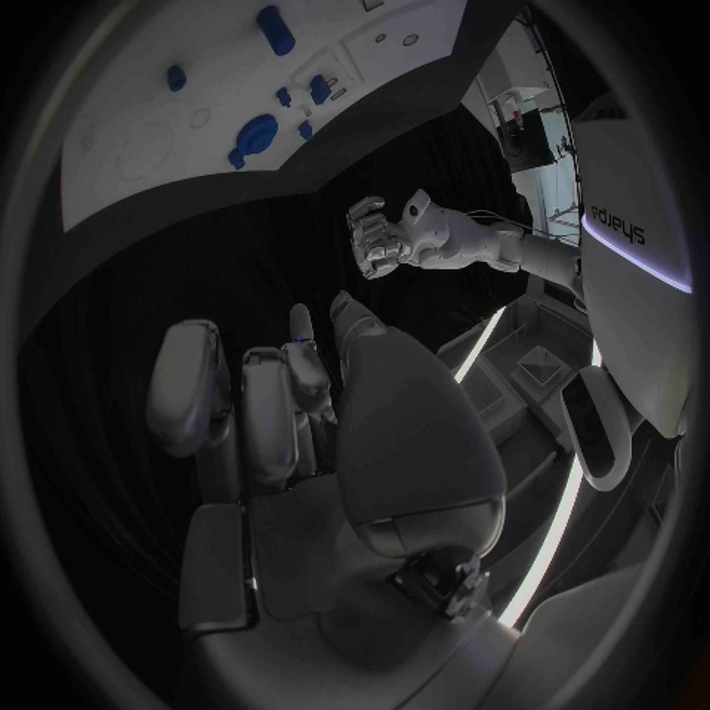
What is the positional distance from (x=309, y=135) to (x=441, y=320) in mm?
1183

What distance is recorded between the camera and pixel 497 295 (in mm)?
1232

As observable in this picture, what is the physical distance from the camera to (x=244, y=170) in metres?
0.266

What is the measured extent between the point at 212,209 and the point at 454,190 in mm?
1249

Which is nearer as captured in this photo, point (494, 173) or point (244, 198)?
point (244, 198)

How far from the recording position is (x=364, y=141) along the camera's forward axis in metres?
0.467

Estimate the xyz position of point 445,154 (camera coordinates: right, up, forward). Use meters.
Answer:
(0.549, 0.920, 0.847)

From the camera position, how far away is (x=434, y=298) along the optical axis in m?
1.142

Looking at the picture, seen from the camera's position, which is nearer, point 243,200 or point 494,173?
point 243,200

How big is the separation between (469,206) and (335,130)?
1112 millimetres

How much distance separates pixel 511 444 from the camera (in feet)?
6.271

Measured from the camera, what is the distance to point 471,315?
1271mm

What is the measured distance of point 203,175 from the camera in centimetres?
19.6

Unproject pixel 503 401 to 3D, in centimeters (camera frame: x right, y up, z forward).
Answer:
(184.0, -45.6, 195.5)

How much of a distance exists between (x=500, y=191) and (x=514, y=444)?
2254 mm

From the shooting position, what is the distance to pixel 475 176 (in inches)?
37.11

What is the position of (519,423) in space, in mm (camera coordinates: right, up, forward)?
(2105, -693, 1889)

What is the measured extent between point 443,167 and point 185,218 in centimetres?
122.6

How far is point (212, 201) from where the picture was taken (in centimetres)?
27.6

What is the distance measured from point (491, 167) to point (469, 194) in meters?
0.291
